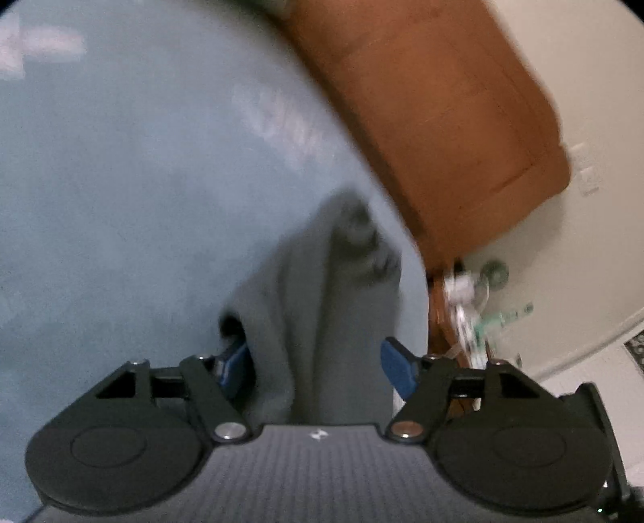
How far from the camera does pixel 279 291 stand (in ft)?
0.62

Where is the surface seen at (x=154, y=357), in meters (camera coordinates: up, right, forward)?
(-0.037, -0.073, 0.115)

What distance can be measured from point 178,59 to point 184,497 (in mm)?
335

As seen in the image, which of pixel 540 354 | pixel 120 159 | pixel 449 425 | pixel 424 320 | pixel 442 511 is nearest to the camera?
pixel 442 511

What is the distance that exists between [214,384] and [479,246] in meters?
0.84

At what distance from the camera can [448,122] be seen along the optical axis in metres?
0.66

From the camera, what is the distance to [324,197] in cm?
37.5

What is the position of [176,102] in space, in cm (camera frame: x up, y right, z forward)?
(13.9, -11.7, 19.7)

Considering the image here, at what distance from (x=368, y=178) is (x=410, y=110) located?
225mm

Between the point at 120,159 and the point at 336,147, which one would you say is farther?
the point at 336,147

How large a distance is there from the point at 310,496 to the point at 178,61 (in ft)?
1.10

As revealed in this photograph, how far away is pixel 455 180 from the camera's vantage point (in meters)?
0.71

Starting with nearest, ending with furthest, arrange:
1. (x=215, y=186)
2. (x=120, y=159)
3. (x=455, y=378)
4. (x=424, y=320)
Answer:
(x=455, y=378), (x=120, y=159), (x=215, y=186), (x=424, y=320)

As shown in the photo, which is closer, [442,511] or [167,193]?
[442,511]

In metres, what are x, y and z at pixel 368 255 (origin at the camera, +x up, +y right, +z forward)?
(0.021, 0.057, 0.350)

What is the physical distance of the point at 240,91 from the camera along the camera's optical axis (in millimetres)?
310

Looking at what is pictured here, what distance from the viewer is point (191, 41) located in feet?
0.84

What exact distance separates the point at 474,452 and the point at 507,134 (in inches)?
33.98

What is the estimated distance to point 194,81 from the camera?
0.757 ft

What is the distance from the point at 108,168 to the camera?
0.13 meters

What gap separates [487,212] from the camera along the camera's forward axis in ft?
2.37

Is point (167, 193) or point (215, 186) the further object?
point (215, 186)

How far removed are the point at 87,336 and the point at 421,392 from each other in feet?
0.41
